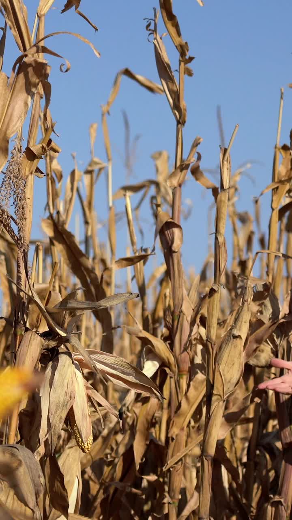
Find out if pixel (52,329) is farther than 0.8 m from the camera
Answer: Yes
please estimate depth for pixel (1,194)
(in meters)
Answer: It's about 1.707 m away.
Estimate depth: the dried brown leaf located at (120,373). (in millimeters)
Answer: Maybe 1823 mm.
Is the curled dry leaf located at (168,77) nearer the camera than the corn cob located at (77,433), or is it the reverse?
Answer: The corn cob sits closer.
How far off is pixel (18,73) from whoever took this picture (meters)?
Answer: Depth: 1.816 m.
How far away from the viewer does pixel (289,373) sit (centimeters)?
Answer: 218.2 cm.
